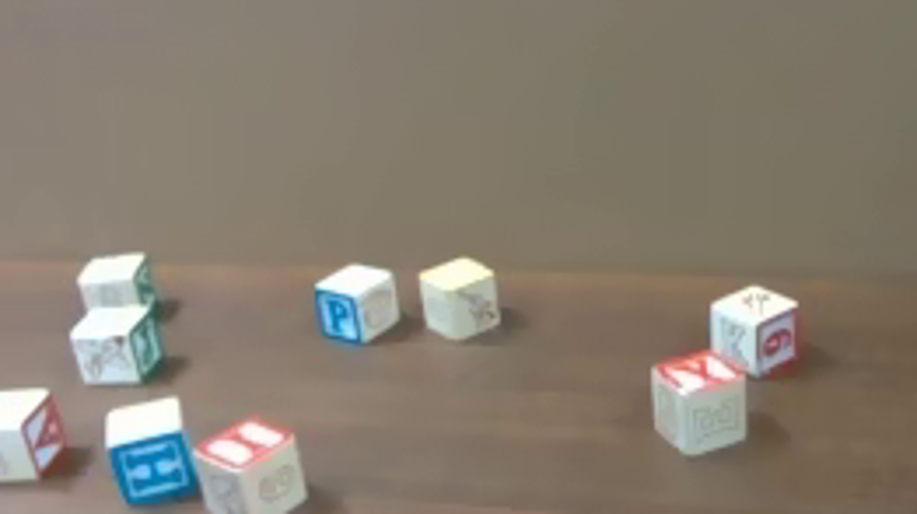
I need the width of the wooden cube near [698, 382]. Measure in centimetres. 3.6 centimetres
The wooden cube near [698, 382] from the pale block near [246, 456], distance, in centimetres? 18.2 centimetres
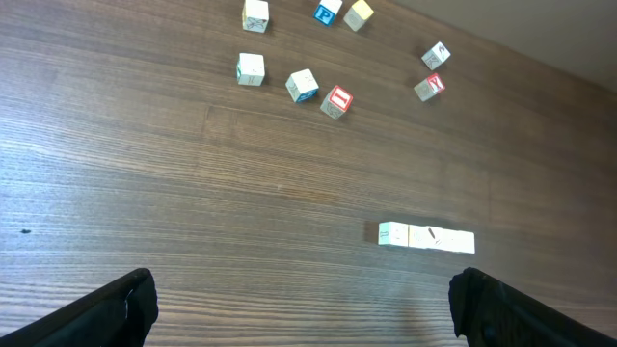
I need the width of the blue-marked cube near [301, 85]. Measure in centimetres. 3.8 centimetres
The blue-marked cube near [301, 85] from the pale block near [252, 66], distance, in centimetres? 6.8 centimetres
